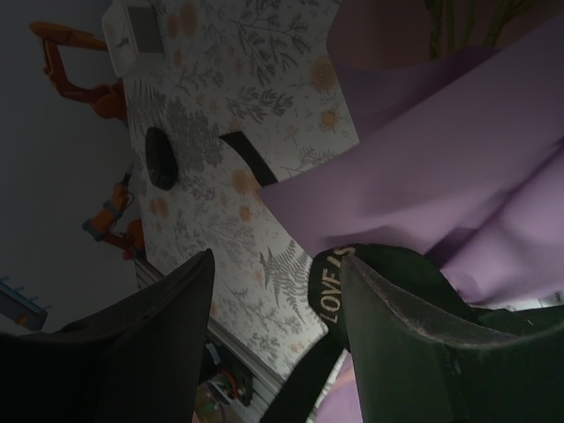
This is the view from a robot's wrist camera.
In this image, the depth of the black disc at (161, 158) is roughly 0.536 meters.
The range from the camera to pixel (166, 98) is 0.525 meters.
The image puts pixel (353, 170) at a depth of 0.154 meters.
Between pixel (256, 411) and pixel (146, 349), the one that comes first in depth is pixel (146, 349).
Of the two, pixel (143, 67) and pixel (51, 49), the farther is pixel (51, 49).
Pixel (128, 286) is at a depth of 0.824 meters.
